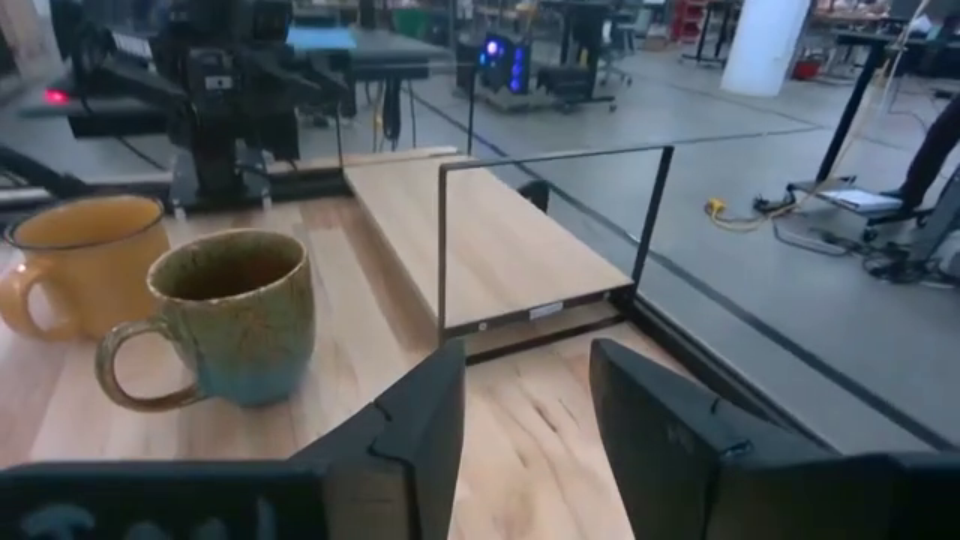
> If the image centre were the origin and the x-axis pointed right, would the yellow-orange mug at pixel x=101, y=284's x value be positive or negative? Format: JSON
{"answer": "negative"}
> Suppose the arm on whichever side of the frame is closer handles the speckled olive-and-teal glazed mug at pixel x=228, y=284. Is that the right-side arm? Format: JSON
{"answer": "no"}
